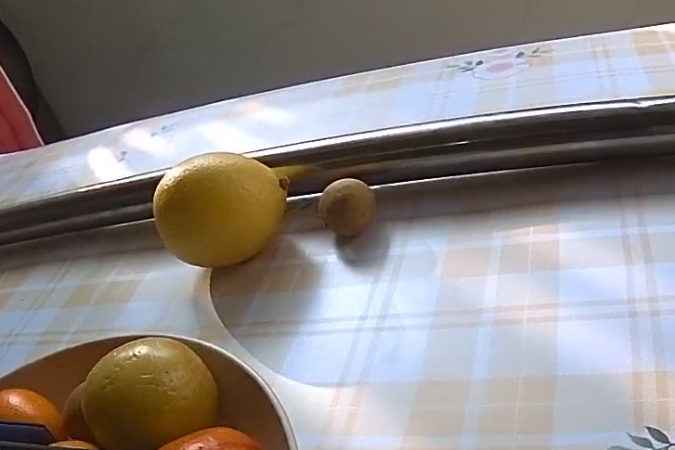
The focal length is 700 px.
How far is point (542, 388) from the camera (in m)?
0.22
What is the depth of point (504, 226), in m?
0.29
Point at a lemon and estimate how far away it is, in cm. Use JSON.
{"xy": [220, 208], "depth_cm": 31.2}
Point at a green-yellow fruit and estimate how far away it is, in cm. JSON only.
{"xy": [150, 403], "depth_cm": 22.2}
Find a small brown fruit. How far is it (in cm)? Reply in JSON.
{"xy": [347, 205], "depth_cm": 31.3}
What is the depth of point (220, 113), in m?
0.53
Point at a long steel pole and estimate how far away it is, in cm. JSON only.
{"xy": [624, 129], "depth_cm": 27.4}
